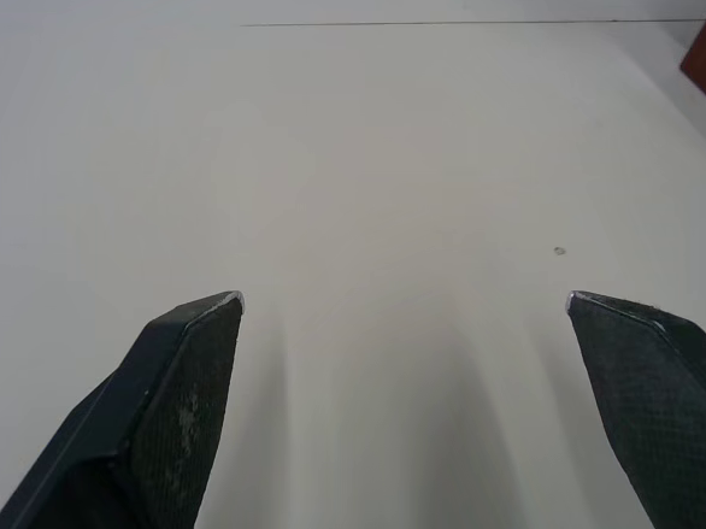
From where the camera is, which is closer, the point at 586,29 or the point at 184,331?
the point at 184,331

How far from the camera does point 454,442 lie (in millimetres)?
116

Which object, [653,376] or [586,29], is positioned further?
[586,29]

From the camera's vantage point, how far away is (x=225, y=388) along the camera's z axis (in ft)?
0.297

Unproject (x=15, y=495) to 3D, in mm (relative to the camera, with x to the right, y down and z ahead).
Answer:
(-38, 26, 54)

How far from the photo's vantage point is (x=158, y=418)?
0.204 feet

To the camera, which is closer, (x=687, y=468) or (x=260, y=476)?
(x=687, y=468)

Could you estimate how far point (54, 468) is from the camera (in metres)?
0.055

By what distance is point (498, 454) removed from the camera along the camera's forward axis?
0.375 feet

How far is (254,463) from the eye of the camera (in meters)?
0.113

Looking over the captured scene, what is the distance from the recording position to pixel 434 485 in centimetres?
11.0

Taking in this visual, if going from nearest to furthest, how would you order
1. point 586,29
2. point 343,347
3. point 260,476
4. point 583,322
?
point 583,322
point 260,476
point 343,347
point 586,29

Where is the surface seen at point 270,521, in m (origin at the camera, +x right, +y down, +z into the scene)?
(-0.018, 0.056, 0.105)

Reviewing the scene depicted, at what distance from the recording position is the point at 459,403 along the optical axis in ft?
0.403

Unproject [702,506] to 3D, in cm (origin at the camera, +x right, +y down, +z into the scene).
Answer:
(4.6, 3.2, 6.0)

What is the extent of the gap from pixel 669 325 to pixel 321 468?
0.080 meters

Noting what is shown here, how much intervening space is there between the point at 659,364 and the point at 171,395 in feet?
0.232

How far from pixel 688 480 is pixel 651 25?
0.959 ft

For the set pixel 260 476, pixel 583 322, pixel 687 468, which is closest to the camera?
pixel 687 468

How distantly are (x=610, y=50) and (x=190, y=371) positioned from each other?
272mm

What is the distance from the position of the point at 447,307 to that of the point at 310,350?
0.042 metres

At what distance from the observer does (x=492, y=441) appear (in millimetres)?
117
